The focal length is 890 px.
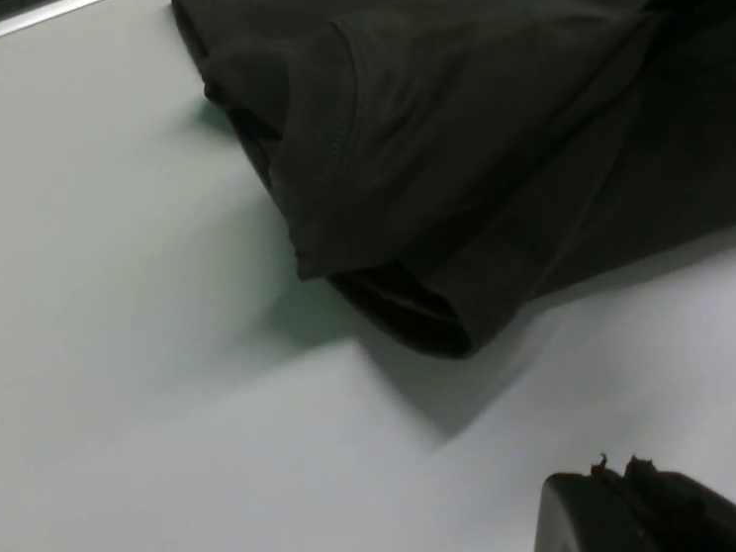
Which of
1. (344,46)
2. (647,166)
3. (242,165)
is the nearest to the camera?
(344,46)

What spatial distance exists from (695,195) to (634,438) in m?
0.10

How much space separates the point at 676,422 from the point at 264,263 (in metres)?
0.17

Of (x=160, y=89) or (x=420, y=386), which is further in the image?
(x=160, y=89)

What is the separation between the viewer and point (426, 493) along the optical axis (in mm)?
318

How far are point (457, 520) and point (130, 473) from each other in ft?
0.38

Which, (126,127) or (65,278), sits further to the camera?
(126,127)

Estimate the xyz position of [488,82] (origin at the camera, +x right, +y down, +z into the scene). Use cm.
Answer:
(4.0, -6.6, 31.5)

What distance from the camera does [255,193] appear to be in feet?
1.27

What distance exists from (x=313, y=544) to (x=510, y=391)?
0.316 ft

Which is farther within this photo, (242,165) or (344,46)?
(242,165)

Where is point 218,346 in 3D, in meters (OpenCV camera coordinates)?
(-0.058, 0.027, 0.343)

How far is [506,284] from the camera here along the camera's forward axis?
31.9cm

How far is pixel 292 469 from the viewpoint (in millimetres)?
318

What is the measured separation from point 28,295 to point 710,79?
27.1 centimetres

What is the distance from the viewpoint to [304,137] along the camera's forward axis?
1.005ft

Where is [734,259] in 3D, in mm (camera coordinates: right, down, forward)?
(150, -6, 389)

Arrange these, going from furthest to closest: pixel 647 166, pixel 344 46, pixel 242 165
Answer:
1. pixel 242 165
2. pixel 647 166
3. pixel 344 46

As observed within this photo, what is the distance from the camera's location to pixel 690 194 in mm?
360

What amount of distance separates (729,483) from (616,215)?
0.345 ft

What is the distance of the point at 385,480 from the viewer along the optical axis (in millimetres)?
319

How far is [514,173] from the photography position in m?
0.33

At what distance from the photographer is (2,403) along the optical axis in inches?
12.63
